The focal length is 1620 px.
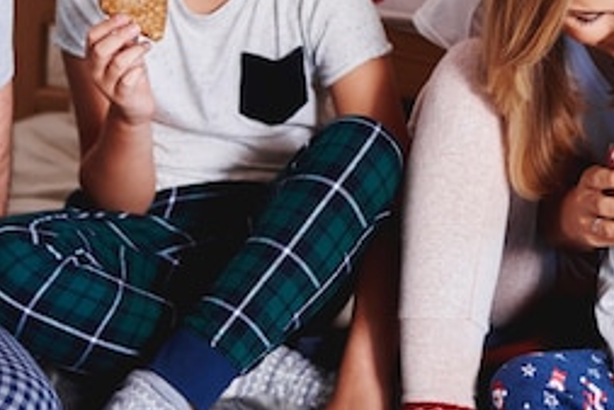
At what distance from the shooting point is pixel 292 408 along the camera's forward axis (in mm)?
2010

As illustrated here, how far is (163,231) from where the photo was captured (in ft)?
6.76

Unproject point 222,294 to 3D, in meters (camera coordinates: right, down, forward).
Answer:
(-0.10, 0.10, 1.88)

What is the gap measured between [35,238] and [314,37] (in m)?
0.44

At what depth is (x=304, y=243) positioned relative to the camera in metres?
1.90

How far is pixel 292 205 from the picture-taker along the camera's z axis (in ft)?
6.30

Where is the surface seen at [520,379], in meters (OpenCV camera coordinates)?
(0.24, 0.20, 1.86)

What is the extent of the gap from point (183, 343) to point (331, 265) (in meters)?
0.20

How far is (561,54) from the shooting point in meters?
1.93

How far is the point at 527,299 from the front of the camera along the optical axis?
6.93 ft

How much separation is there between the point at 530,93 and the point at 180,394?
535 millimetres

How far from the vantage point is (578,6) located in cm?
181

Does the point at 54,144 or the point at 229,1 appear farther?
the point at 54,144

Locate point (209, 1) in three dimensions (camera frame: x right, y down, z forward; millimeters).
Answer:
(-124, -261, 2065)

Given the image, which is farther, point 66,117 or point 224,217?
point 66,117

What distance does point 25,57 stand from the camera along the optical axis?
9.01ft

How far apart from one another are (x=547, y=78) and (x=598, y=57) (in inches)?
5.8

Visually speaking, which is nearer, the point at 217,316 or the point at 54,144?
the point at 217,316

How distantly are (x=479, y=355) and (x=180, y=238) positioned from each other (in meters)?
0.42

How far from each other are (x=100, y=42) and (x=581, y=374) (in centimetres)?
67

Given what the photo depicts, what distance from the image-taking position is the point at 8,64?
1.93m
